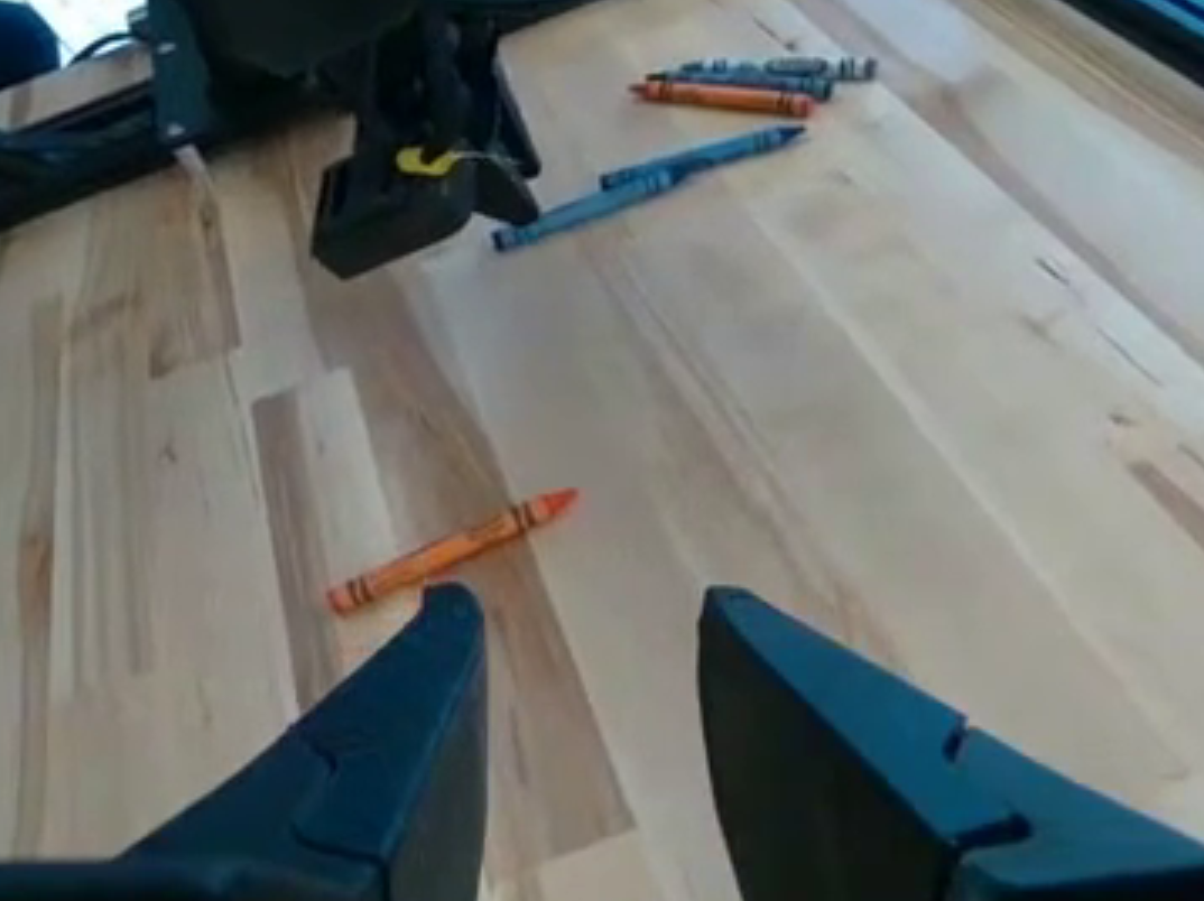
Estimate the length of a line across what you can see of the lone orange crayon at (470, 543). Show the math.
Real size: about 9.3 cm
Opposite edges: (329, 607), (578, 496)
Size in the image = sqrt((578 - 329)^2 + (607 - 496)^2) = 273 px
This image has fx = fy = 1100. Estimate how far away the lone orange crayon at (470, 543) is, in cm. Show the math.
Distance from the camera = focal length * real size / size in the image = 1100 * 9.3 / 273 = 37.5 cm
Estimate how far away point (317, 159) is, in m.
0.572
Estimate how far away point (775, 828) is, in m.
0.084
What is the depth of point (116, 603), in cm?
40.0
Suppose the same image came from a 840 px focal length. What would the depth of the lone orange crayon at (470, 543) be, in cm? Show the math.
Distance from the camera = focal length * real size / size in the image = 840 * 9.3 / 273 = 28.6 cm
